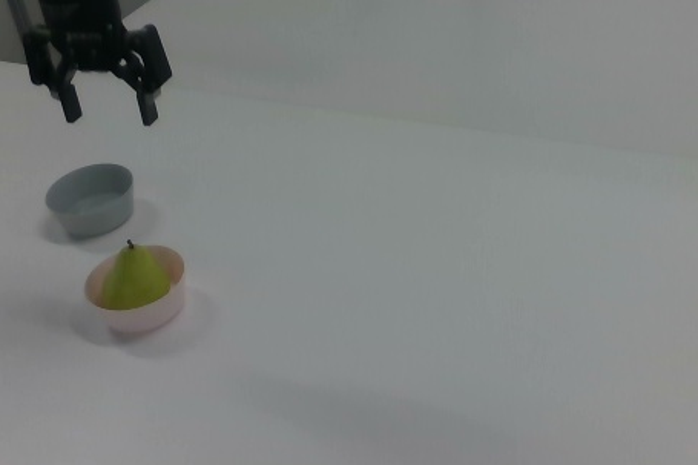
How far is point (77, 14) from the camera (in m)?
0.897
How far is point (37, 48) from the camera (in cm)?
96.0
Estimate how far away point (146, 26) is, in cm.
93.0
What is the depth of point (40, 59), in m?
0.968
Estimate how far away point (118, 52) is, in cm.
93.6
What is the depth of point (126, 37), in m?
0.929
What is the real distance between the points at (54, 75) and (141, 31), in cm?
12.0
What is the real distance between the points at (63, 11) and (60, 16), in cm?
0.6
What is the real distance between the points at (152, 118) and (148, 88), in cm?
3.6
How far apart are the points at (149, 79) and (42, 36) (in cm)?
12.6
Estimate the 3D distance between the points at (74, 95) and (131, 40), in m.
0.117
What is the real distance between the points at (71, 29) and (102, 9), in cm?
3.5
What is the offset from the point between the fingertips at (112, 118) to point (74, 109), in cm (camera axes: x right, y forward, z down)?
-4.3, 0.8, -1.0
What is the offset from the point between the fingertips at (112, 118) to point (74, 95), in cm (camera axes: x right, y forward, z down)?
-4.3, 0.7, -2.5
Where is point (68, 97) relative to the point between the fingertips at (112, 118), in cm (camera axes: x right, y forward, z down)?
-4.6, -0.3, -2.3
